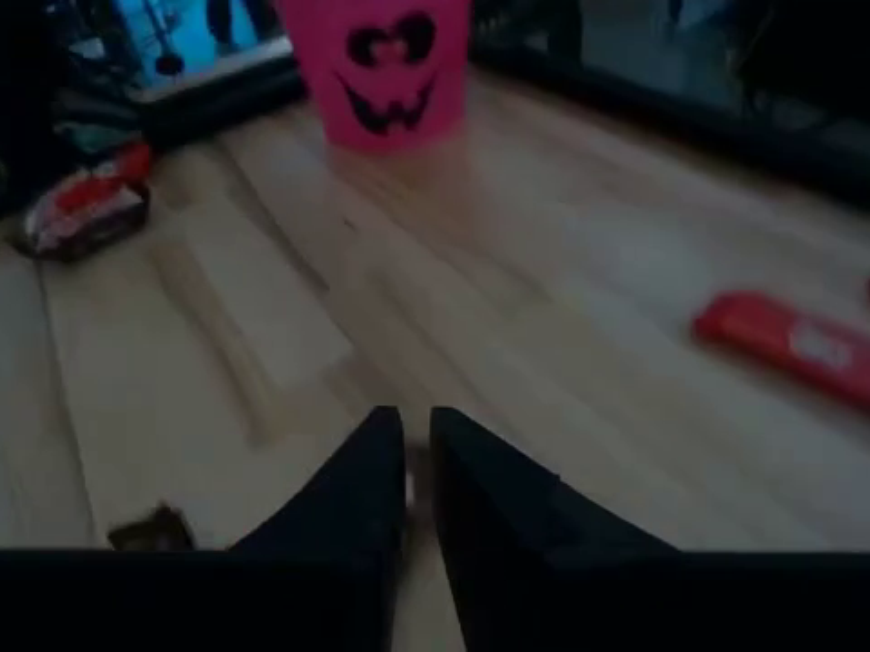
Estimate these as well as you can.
What's the straight-line gap from fingertip to the red candy bar located at x=812, y=346? Use cm. Just the number.
Answer:
20.7
how far is the hot pink bucket located at x=381, y=47 off the gripper line vertically in the hand cam
Use cm. Just the number. Count up as positive.
Answer:
9.2
Find the depth of the hot pink bucket located at x=381, y=47. Use cm. Just the number.
Answer:
37.3
